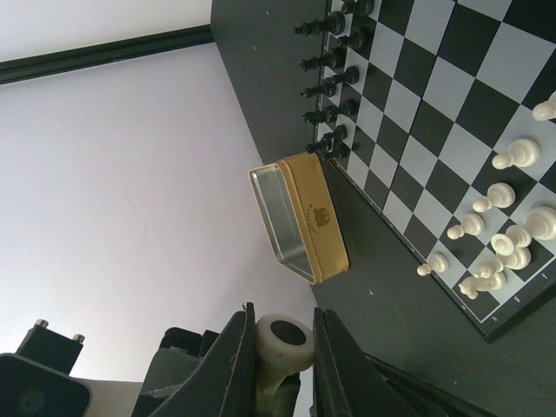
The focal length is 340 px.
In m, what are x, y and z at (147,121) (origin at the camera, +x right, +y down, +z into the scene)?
(-0.280, -0.194, 0.745)

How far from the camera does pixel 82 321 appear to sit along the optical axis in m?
0.654

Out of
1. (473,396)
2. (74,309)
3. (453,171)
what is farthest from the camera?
(74,309)

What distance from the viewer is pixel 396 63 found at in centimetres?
25.5

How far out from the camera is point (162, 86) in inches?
30.11

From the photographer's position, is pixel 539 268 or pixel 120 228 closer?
pixel 539 268

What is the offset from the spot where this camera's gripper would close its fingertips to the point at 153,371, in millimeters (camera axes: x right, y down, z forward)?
(-54, 35, 46)

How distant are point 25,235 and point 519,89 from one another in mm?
786

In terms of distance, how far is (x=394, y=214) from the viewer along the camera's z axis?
0.322 m

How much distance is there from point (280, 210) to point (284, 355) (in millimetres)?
559

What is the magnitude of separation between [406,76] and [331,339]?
0.236 metres

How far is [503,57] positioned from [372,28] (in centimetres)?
11.3

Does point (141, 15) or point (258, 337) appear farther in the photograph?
point (141, 15)

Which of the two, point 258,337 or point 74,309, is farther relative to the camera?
point 74,309

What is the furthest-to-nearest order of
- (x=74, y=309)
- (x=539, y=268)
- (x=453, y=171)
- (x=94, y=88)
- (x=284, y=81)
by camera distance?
1. (x=94, y=88)
2. (x=74, y=309)
3. (x=284, y=81)
4. (x=453, y=171)
5. (x=539, y=268)

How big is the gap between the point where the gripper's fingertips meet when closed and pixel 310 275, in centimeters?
43.2

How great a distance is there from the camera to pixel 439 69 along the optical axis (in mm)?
223

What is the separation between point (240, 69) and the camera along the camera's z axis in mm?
643

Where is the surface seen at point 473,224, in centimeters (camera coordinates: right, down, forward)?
(13.6, 1.0, 23.1)

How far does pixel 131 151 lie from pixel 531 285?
717mm

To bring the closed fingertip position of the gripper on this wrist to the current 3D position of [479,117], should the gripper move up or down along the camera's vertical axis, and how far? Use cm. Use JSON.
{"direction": "up", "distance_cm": 9.0}

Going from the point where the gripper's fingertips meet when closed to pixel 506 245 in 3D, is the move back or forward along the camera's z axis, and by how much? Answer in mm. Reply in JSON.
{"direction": "forward", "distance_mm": 82}

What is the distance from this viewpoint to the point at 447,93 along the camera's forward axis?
222 millimetres

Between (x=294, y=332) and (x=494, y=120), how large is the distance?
187 mm

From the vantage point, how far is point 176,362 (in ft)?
0.438

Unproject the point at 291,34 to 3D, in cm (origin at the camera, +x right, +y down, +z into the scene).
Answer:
(2.1, -21.7, 41.8)

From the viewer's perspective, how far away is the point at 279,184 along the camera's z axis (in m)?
0.633
